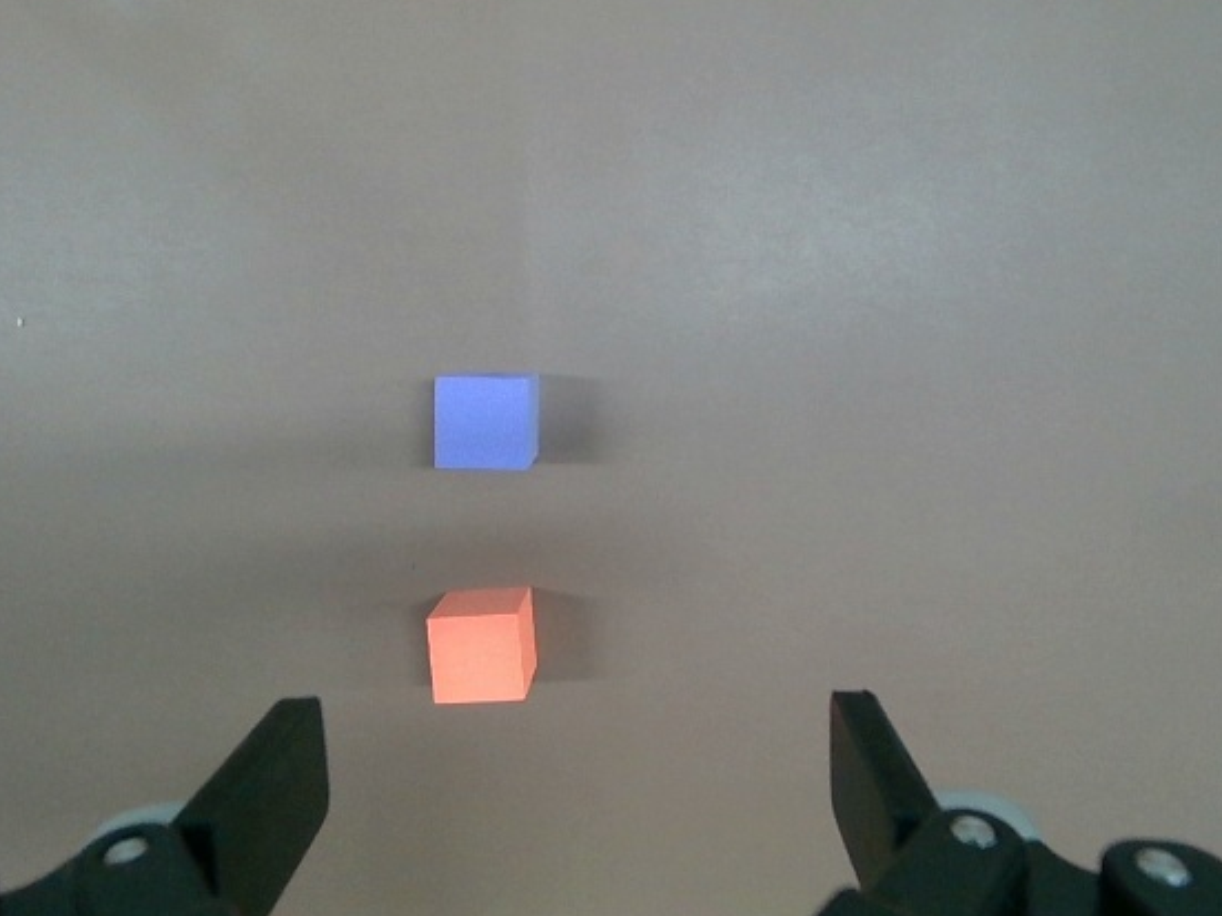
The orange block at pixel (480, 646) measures 7 centimetres across.
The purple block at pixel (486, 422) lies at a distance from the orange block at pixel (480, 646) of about 15 centimetres.
